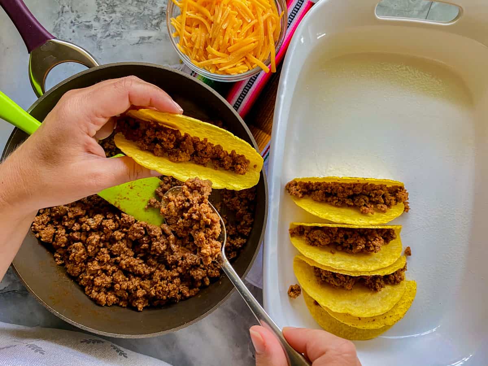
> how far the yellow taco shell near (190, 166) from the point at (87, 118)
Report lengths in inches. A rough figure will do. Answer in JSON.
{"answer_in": 4}
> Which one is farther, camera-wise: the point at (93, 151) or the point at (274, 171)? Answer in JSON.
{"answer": "point at (274, 171)"}
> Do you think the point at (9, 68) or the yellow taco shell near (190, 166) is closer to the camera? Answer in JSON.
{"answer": "yellow taco shell near (190, 166)"}
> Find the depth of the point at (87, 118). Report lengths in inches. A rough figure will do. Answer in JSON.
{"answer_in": 18}
